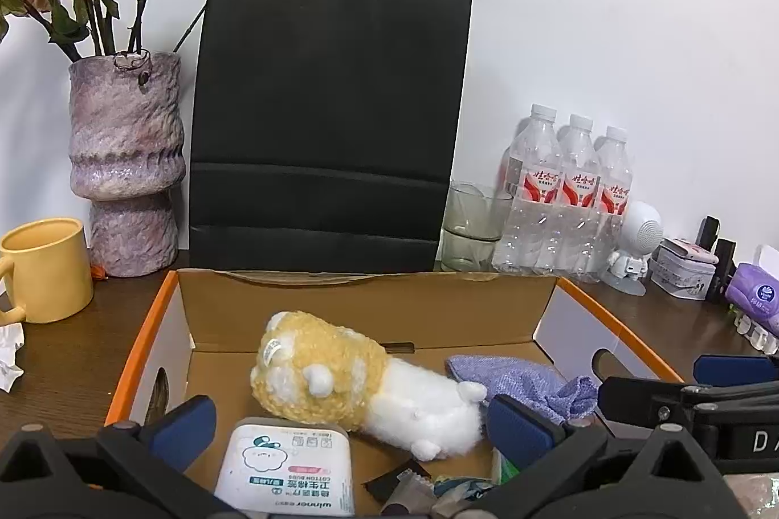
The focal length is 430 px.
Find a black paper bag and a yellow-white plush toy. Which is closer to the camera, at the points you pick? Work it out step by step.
Black paper bag: pixel (327, 106), depth ≈ 36.7 cm
Yellow-white plush toy: pixel (314, 371), depth ≈ 18.3 cm
Compare the depths: 18.3 < 36.7
Answer: yellow-white plush toy
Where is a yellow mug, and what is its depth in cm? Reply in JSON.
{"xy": [42, 263], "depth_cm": 30.5}
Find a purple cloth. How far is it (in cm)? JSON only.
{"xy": [533, 384], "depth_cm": 24.9}
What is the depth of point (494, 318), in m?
0.359
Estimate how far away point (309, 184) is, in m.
0.396
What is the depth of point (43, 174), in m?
0.459
